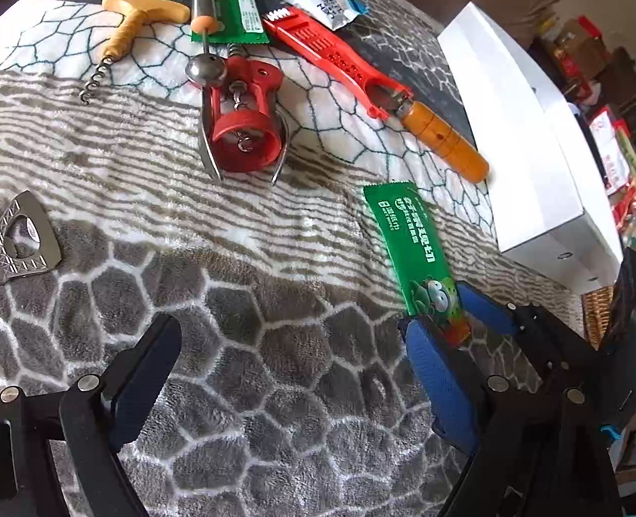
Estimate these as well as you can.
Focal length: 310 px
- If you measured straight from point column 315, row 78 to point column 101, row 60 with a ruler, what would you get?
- Roughly 161 mm
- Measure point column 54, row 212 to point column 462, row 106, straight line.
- Roughly 435 mm
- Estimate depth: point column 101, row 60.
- Roughly 130 mm
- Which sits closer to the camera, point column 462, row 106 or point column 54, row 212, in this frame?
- Point column 54, row 212
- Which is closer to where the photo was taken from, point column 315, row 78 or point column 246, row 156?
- Point column 246, row 156
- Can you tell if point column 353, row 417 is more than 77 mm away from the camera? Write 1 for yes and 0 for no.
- 1
